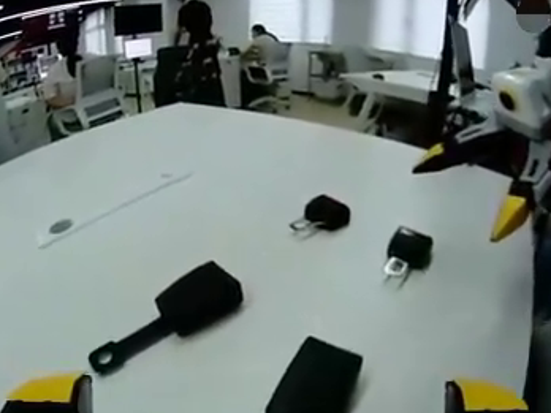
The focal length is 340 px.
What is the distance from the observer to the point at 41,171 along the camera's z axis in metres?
0.664

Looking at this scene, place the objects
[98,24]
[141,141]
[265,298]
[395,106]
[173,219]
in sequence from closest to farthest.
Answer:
[265,298] < [173,219] < [141,141] < [395,106] < [98,24]

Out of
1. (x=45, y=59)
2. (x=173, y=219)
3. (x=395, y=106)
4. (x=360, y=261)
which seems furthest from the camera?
(x=45, y=59)

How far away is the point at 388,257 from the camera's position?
0.383 m

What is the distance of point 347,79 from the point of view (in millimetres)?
2070

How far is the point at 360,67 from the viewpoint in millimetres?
2571

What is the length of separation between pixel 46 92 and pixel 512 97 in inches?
115.15

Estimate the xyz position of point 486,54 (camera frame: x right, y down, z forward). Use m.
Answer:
(2.314, -1.695, 2.872)

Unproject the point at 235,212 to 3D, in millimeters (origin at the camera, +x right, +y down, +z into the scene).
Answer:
(-58, 9, 479)

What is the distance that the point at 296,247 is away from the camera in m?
0.404

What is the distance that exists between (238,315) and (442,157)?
0.280m

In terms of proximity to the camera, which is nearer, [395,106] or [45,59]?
[395,106]

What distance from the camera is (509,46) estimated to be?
266.4 cm

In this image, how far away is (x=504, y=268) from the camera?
1.179 feet

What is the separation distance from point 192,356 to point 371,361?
15.5 centimetres

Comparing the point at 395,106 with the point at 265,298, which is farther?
the point at 395,106

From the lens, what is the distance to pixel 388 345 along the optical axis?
0.892ft

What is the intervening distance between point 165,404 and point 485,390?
229mm

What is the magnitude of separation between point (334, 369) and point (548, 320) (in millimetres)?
272

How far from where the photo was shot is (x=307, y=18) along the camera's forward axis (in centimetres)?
412.9

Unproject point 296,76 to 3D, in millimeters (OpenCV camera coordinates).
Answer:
(316, -1884, 4604)

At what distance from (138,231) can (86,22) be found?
6.485 metres

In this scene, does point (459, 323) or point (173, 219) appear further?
point (173, 219)
